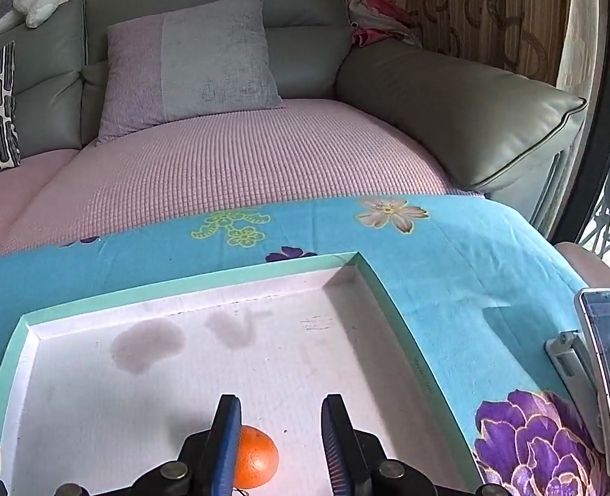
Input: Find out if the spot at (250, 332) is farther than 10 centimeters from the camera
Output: Yes
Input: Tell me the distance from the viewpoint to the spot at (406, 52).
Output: 71.5 centimeters
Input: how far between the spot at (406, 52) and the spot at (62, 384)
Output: 88.0 centimeters
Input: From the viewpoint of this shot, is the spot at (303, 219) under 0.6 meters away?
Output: Yes
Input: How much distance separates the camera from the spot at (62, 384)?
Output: 19.4 centimeters
